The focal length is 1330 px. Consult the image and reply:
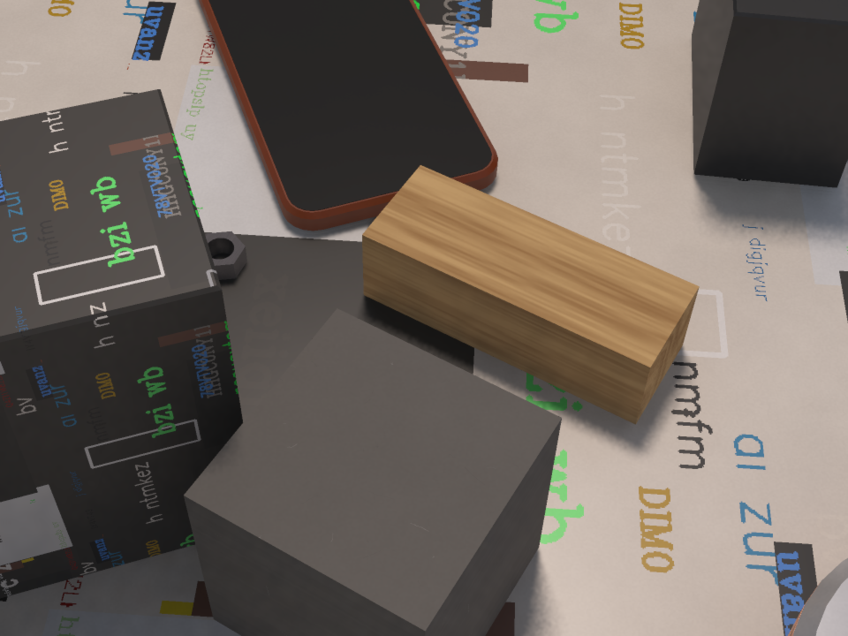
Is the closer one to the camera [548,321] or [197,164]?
[548,321]

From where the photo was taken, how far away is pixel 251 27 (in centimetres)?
44.6

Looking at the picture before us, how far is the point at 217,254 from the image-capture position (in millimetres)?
394

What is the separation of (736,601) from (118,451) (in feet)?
0.505

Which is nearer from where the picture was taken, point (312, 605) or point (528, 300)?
point (312, 605)

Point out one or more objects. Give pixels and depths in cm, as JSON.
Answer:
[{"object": "nut", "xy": [230, 247], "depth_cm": 39.2}, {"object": "cube", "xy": [373, 495], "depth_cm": 27.7}]

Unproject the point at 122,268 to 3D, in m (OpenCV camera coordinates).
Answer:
(-0.060, -0.010, 0.265)

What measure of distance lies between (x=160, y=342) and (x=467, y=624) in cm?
9.3

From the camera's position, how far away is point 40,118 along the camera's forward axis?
29.1cm

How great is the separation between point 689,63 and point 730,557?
0.188 meters

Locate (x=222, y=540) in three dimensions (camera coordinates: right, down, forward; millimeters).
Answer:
(-43, 47, 282)

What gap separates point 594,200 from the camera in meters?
0.411

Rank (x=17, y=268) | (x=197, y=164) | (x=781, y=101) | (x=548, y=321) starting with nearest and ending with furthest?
1. (x=17, y=268)
2. (x=548, y=321)
3. (x=781, y=101)
4. (x=197, y=164)

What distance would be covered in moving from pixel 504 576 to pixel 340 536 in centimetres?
5.6

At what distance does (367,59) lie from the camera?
437 millimetres

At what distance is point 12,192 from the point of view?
0.909 ft

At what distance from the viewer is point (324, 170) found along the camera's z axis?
40.5 cm

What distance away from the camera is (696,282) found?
0.391m
